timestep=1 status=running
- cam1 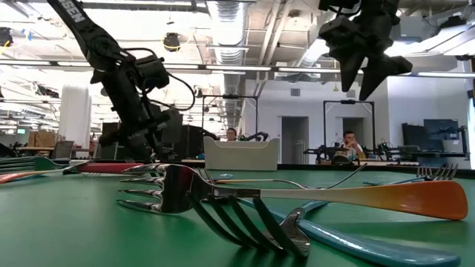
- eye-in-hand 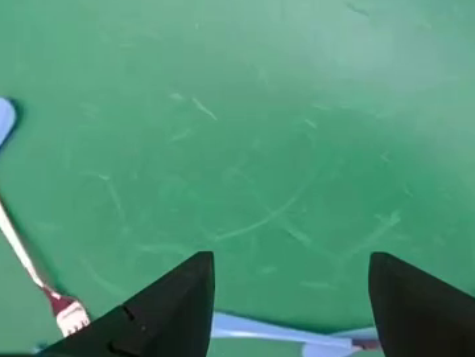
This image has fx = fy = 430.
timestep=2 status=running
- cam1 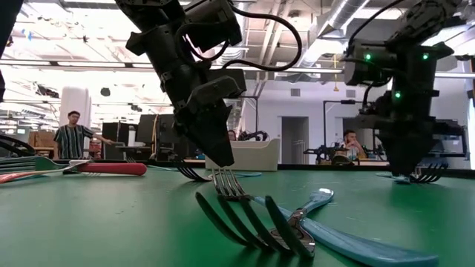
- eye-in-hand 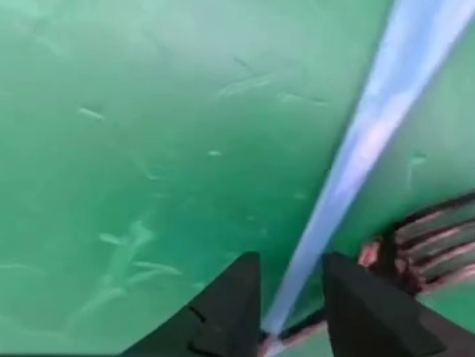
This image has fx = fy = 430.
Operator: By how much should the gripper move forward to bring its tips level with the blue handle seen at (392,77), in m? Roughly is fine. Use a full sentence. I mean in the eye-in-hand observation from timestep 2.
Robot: The forward offset of the blue handle seen at (392,77) from the gripper's fingertips along the approach axis is 0.02 meters.
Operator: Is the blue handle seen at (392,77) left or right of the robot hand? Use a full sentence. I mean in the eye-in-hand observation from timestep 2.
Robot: To center on the blue handle seen at (392,77), the arm must translate right.
